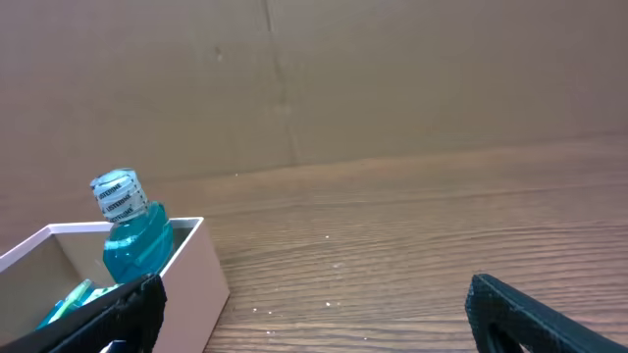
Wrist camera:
How far ahead, along the approach direction, is the blue bottle at [132, 240] from the gripper fingers? Answer: around 0.123 m
To center the gripper on the blue bottle at [132, 240], go left or right? Answer: left
